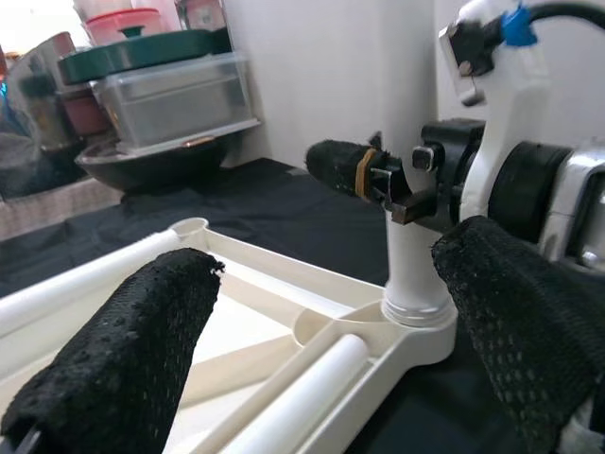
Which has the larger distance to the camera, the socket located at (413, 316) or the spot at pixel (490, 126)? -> the socket located at (413, 316)
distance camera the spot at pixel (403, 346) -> 25.7 cm
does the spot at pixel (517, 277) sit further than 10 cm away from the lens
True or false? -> false
